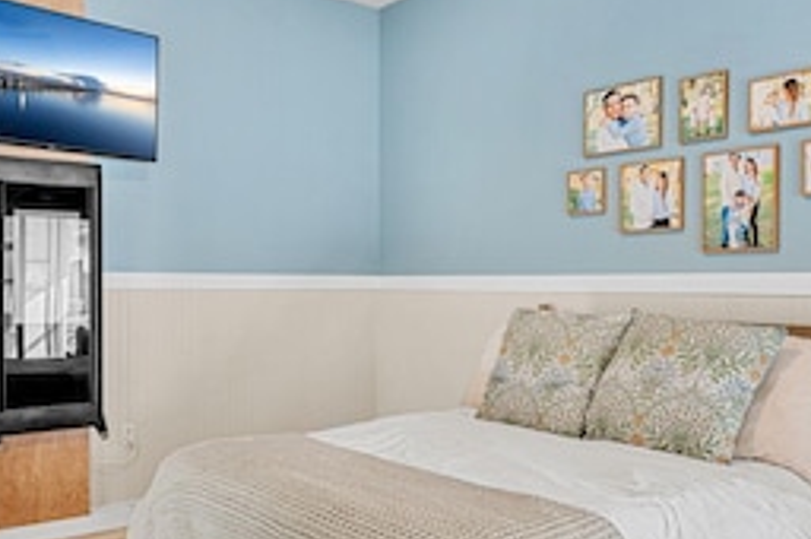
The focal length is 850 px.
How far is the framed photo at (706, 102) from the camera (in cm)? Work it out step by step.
Edges: (703, 71), (703, 142)
True size ≈ 27.9 cm
Apparent size = 142 - 71 = 71 px
Distance = focal length × true size / apparent size = 850 × 27.9 / 71 = 334.0 cm
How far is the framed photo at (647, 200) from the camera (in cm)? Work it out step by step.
Edges: (651, 158), (651, 233)
True size ≈ 30.8 cm
Apparent size = 233 - 158 = 75 px
Distance = focal length × true size / apparent size = 850 × 30.8 / 75 = 349.1 cm
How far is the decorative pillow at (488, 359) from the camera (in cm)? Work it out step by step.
Edges: (502, 321), (470, 409)
True size ≈ 39.9 cm
Apparent size = √((502 - 470)² + (409 - 321)²) = 94 px
Distance = focal length × true size / apparent size = 850 × 39.9 / 94 = 360.8 cm
